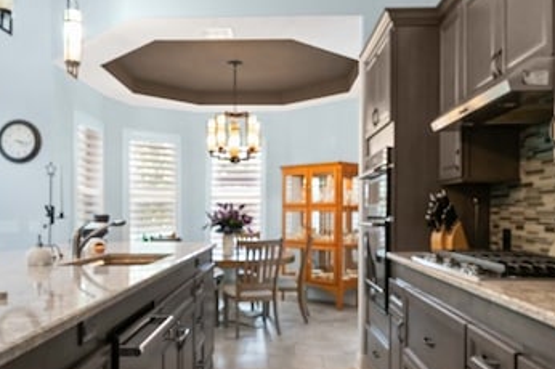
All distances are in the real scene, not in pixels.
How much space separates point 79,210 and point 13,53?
5.44ft

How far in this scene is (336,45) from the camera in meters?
4.16

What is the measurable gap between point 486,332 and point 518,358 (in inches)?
8.2

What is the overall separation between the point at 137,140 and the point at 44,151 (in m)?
1.72

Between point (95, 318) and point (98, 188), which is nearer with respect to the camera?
point (95, 318)

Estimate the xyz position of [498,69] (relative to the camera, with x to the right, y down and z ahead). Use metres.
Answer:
(1.01, -0.52, 2.20)

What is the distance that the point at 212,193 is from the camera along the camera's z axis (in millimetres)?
6550

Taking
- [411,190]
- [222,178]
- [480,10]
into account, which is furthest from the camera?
[222,178]

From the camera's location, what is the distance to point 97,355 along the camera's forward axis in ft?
4.00

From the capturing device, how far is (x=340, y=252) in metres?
5.71

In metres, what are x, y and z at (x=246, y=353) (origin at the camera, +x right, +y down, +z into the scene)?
(-0.26, 1.43, 3.81)

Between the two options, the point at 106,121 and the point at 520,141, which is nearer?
the point at 520,141

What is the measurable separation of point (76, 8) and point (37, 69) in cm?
243

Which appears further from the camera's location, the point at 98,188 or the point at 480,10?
the point at 98,188

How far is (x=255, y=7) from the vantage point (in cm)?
367

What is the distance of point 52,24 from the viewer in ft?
15.1

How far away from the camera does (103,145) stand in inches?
222

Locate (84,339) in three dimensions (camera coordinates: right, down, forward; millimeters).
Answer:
(-489, 393, 1137)

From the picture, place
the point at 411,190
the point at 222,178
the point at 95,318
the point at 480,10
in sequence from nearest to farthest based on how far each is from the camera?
the point at 95,318 < the point at 480,10 < the point at 411,190 < the point at 222,178

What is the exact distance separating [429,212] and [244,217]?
3.05 m

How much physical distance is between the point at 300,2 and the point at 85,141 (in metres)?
3.02

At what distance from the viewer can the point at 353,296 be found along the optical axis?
604cm

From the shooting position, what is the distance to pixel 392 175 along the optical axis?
2.93 meters
